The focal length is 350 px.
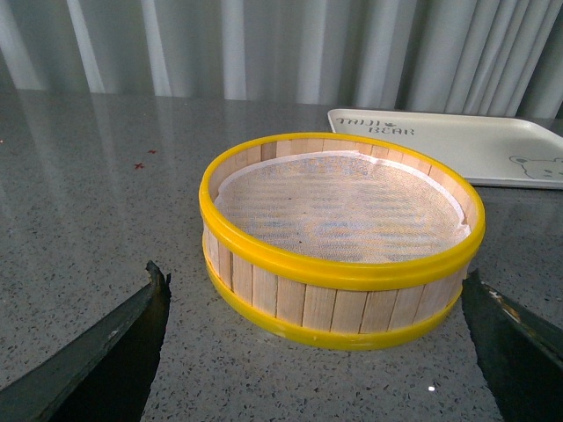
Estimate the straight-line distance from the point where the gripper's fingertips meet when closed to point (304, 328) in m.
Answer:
0.13

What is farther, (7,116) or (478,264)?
(7,116)

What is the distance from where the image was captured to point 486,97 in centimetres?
71.3

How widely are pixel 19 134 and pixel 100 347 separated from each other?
599mm

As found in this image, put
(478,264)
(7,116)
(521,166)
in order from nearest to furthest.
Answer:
(478,264) < (521,166) < (7,116)

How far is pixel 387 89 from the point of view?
2.362 ft

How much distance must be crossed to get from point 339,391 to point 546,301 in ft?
0.64

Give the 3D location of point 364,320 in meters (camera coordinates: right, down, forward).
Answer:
(0.050, 0.063, 0.213)

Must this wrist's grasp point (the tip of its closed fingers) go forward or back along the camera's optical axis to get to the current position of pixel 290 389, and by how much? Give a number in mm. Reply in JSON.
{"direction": "forward", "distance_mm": 102}

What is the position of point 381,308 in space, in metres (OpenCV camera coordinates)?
(0.059, 0.055, 0.209)

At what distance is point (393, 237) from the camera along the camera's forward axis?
0.29 meters

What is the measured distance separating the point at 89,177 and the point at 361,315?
35.8 centimetres

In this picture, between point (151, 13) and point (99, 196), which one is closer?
point (99, 196)

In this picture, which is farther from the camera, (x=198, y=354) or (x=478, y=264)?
(x=478, y=264)

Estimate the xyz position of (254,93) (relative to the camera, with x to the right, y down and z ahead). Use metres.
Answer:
(-0.056, -0.257, 0.733)

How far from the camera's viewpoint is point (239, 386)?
203mm

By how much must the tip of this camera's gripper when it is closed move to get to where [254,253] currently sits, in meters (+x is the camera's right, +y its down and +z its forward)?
(-0.025, 0.001, 0.108)

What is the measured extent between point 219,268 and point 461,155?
0.45 m

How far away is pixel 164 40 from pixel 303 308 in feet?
2.11

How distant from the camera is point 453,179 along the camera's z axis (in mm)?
306

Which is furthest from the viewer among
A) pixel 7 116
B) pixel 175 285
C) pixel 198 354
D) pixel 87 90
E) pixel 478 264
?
pixel 87 90

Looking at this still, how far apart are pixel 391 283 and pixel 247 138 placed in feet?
1.31

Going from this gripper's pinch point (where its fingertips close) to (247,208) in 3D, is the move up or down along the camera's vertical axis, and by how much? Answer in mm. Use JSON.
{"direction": "up", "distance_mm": 28}

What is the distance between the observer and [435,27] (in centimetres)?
65.8

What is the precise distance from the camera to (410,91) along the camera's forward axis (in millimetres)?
745

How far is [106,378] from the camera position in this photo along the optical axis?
0.226 ft

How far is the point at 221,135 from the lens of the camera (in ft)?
1.81
